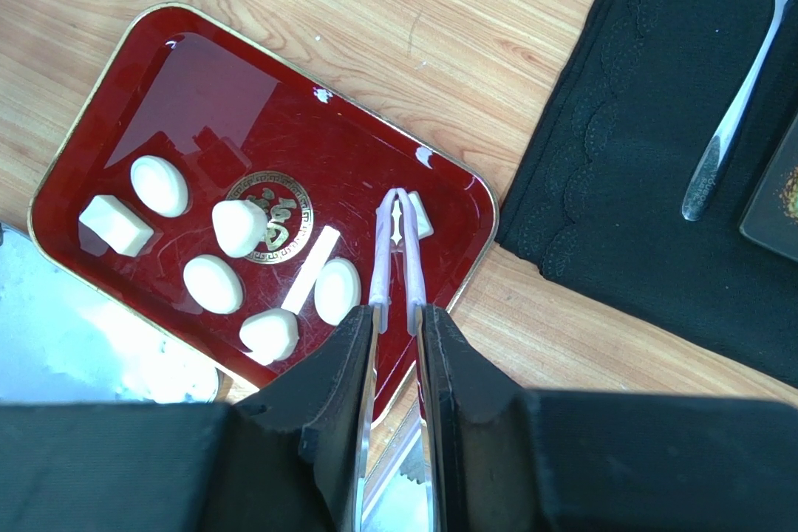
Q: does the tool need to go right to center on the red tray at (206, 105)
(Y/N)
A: N
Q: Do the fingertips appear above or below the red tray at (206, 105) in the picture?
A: below
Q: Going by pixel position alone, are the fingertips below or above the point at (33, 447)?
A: above
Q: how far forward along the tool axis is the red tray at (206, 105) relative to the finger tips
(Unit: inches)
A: 7 in
